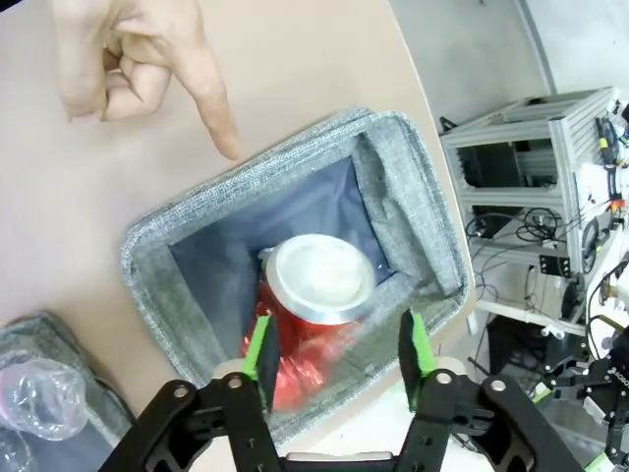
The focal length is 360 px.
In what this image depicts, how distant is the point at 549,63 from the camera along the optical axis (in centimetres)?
196.4

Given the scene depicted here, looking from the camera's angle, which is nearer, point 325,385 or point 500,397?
point 500,397

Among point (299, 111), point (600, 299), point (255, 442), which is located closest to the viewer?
point (255, 442)

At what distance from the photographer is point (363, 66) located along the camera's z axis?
0.386 m

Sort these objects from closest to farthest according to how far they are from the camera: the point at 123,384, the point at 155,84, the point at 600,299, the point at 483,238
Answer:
1. the point at 155,84
2. the point at 123,384
3. the point at 600,299
4. the point at 483,238

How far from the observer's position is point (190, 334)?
0.310 m

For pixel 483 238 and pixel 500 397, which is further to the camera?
pixel 483 238

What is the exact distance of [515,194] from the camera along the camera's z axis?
4.259 ft

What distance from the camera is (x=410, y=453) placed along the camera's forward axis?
0.076 metres

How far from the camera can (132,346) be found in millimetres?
294

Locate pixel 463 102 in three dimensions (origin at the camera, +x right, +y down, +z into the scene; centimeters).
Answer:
(78.4, -74.5, 173.1)

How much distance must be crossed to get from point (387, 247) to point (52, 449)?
44.1 centimetres

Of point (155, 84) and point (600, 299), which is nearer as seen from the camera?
point (155, 84)

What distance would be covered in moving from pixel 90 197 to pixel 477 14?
2343 millimetres

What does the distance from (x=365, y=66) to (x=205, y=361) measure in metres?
0.368

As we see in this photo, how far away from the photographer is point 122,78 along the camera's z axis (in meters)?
0.171

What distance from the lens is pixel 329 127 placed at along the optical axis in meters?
0.305

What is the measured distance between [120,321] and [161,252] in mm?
78

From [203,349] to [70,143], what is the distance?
0.227 m

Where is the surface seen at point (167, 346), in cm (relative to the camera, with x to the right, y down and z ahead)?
(-11.2, 7.8, 24.0)

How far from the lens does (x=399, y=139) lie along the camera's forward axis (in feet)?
1.099

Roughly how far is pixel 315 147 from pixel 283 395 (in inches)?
9.38

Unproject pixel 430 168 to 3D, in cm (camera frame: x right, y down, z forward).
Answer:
(11.2, -7.1, 33.9)
